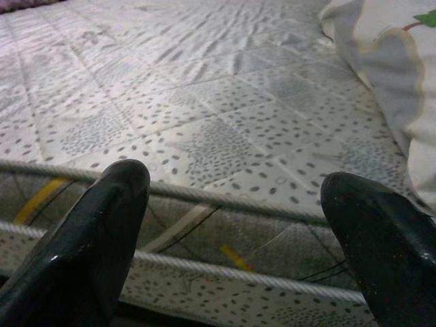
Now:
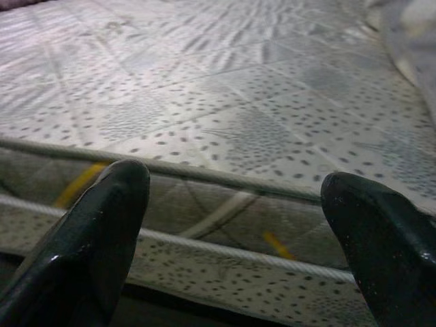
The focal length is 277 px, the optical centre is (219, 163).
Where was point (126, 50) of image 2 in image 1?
[99, 61]
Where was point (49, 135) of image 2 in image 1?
[9, 150]
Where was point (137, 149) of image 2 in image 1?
[98, 164]
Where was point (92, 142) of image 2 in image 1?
[53, 157]
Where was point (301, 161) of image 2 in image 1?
[259, 174]
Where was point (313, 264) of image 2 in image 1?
[270, 276]
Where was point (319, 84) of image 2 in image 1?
[286, 95]
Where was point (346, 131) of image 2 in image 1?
[307, 143]
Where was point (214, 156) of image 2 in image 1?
[174, 170]
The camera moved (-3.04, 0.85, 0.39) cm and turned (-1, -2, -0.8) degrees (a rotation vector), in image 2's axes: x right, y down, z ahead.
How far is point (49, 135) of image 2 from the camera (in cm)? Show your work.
Match in image 1: (9, 150)
Lens distortion: small
Corrected for the turn = (9, 150) rotated by (1, 2, 0.8) degrees = (24, 143)
Shift in x = 24 − 49 = -25 px
Pixels from centre = 24 − 219 = -195 px
Depth = (focal length × move right − pixels from centre × move ahead) / shift = (277 × (-3.04) − (-195) × 0.39) / (-25) = (-842.08 − (-76.05)) / (-25) = -766.03 / (-25) = 30.6 cm
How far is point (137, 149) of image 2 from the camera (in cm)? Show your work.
Match in image 1: (98, 164)
Lens distortion: small
Corrected for the turn = (98, 164) rotated by (1, 2, 0.8) degrees = (109, 158)
Shift in x = 109 − 137 = -28 px
Pixels from centre = 109 − 219 = -110 px
Depth = (focal length × move right − pixels from centre × move ahead) / shift = (277 × (-3.04) − (-110) × 0.39) / (-28) = (-842.08 − (-42.9)) / (-28) = -799.18 / (-28) = 28.5 cm
